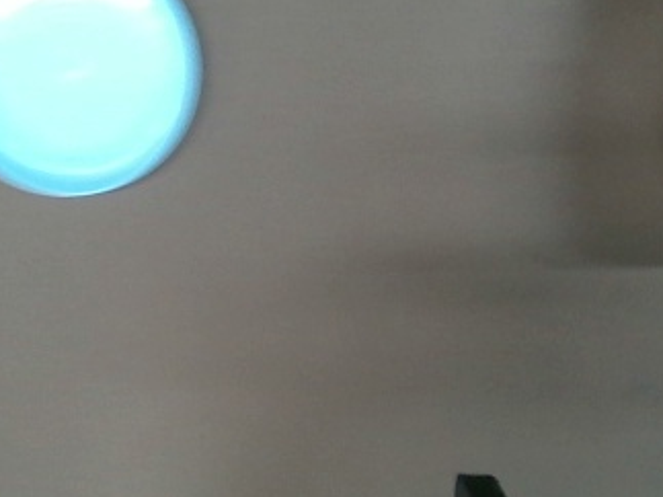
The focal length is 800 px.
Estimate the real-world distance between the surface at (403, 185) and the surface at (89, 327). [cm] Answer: I'd say 27.2 cm.
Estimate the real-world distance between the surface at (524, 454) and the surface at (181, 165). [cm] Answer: I'd say 37.3 cm.
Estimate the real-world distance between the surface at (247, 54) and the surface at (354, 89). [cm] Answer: I'd say 8.4 cm.
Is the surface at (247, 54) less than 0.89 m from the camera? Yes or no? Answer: Yes
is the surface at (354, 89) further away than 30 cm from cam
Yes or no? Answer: Yes
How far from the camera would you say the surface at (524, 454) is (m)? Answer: Estimated at 0.687 m.
